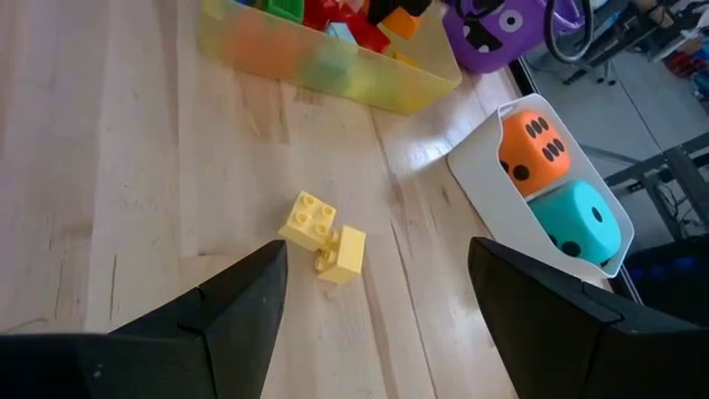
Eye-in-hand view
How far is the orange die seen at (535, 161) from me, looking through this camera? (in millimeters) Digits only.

358

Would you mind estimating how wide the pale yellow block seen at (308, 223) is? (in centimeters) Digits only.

3.1

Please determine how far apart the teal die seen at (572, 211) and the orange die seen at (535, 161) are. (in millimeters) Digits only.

59

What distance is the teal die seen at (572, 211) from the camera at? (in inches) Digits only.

13.7

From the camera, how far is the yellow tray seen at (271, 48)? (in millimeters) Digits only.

291

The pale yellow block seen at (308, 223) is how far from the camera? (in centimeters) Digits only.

25.7

